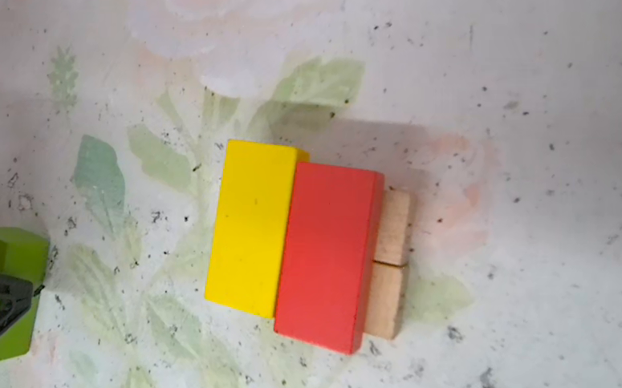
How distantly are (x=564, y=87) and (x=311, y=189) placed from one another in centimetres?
9.2

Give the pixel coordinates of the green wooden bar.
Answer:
[17, 330]

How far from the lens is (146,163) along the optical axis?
0.842ft

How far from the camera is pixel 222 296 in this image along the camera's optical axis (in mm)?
207

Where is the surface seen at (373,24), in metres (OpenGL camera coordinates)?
(0.023, 0.064, -0.225)

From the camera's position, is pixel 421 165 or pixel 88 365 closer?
pixel 421 165

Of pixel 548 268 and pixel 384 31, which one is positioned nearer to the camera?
pixel 548 268

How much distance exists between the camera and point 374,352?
217mm

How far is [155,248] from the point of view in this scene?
25.2cm

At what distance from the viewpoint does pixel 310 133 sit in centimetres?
23.1

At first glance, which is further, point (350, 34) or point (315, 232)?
point (350, 34)

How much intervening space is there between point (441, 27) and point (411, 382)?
0.126 m

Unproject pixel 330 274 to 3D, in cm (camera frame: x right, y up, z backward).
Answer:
(0.5, -2.7, -19.4)

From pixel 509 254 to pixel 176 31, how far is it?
17.1 centimetres

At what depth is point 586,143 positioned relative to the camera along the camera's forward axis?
0.656 ft

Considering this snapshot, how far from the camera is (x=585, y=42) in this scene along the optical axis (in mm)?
202

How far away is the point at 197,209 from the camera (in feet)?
0.807
